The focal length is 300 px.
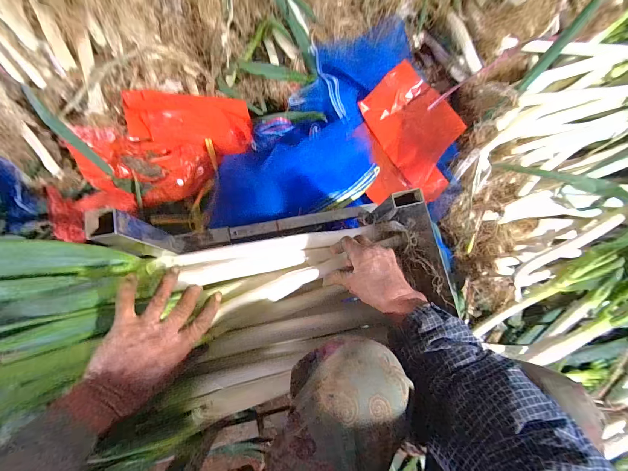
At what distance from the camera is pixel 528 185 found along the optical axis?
605mm

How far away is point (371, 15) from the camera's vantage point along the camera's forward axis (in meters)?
0.556

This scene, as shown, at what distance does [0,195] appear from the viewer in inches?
24.65

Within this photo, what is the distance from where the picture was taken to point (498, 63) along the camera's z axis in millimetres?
588

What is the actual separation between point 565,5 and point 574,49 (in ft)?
0.366

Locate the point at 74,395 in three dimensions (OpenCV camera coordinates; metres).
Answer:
(-0.227, 0.151, 0.282)

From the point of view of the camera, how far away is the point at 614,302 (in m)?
0.656

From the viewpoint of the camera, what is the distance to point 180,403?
15.11 inches

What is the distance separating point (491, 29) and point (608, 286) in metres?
0.571

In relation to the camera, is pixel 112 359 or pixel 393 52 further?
pixel 393 52

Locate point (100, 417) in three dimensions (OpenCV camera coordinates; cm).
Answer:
(-20.5, 17.5, 28.7)

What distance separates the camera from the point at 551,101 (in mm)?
610

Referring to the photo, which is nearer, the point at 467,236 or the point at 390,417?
the point at 390,417

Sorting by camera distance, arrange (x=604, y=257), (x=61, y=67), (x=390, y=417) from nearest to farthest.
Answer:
(x=390, y=417) < (x=61, y=67) < (x=604, y=257)

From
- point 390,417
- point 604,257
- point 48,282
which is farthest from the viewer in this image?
point 604,257

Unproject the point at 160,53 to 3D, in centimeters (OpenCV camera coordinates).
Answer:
(-26.6, -31.6, 51.6)

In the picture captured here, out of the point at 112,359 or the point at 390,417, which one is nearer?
the point at 390,417

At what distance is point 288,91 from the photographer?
24.01 inches

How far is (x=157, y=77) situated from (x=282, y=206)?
0.354 metres

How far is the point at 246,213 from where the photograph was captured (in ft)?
1.875

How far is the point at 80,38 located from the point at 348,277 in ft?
2.085

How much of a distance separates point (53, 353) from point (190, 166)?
432 mm

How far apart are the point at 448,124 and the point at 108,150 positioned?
71.3cm
